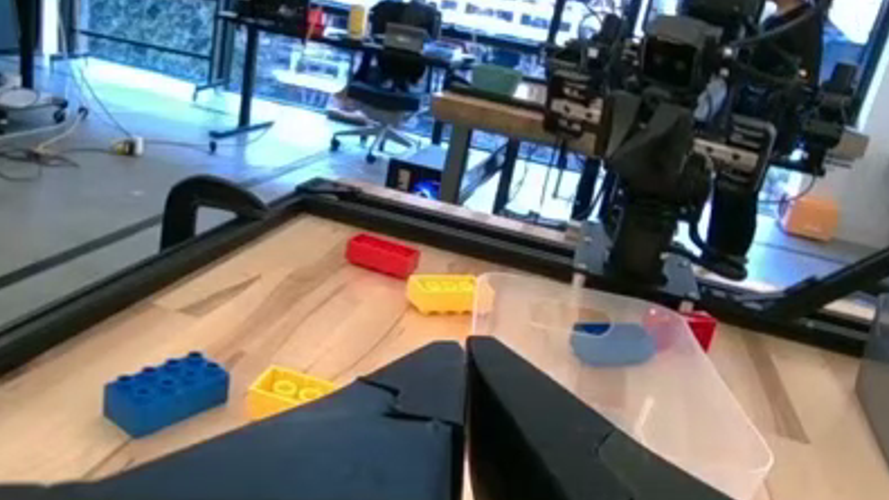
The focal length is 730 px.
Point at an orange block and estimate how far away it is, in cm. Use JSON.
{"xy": [809, 215], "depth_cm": 407.0}
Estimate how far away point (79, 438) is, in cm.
38.8
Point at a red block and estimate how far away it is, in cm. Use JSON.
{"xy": [374, 251], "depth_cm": 69.8}
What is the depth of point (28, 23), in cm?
411.2
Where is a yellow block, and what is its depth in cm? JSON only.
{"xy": [439, 293], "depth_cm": 62.8}
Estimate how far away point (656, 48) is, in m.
0.588
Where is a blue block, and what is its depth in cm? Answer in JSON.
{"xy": [154, 397], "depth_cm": 40.5}
